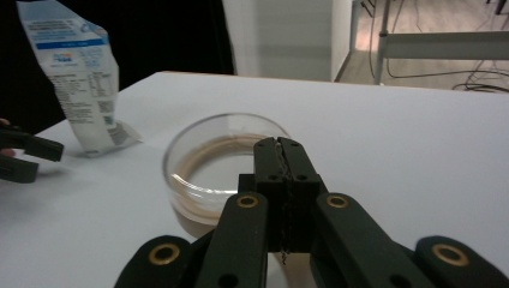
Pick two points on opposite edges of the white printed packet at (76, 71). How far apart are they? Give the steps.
True size ≈ 8.4 cm
Edge pixels: (52, 82), (112, 56)
Size in pixels = sqrt((112 - 52)^2 + (82 - 56)^2) = 65 px
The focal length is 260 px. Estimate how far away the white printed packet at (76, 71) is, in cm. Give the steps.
Depth = focal length * true size / size in pixels = 260 * 8.4 / 65 = 33.6 cm
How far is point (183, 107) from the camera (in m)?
0.46
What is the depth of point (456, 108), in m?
0.34
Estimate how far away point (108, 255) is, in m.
0.23
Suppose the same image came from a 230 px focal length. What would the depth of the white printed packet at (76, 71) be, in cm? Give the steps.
Depth = focal length * true size / size in pixels = 230 * 8.4 / 65 = 29.7 cm
